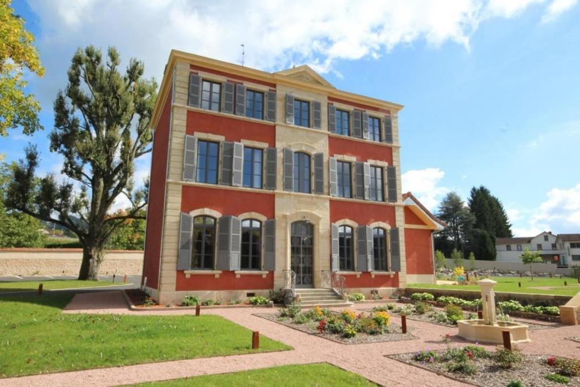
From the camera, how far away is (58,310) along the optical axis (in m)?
11.7

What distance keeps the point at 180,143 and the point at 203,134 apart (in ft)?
3.53

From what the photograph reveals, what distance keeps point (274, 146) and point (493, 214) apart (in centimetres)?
5916

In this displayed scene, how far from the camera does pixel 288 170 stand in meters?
17.4

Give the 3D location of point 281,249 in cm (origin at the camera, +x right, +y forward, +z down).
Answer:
(-36, 1662, 244)

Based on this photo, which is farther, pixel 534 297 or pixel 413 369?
pixel 534 297

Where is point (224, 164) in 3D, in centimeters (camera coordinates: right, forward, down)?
(-281, 1609, -123)

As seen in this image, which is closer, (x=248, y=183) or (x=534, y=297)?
(x=534, y=297)

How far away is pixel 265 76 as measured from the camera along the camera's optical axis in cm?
1766

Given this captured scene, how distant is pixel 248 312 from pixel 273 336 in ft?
14.2

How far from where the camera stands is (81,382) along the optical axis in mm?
5375

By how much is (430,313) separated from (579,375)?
25.3 feet

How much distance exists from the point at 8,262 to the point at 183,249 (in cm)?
2443

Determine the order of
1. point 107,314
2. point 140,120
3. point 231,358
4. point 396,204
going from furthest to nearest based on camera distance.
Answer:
1. point 140,120
2. point 396,204
3. point 107,314
4. point 231,358

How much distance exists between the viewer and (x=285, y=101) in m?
18.1

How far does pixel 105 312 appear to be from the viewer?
39.1 feet

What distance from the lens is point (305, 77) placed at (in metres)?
19.1

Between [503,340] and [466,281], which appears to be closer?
[503,340]

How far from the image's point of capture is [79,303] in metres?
13.6

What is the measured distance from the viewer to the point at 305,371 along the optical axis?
237 inches

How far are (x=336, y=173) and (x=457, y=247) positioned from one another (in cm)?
5094

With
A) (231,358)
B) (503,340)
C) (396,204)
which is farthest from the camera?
(396,204)

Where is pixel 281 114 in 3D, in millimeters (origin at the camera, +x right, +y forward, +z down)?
(-391, 17953, -3771)
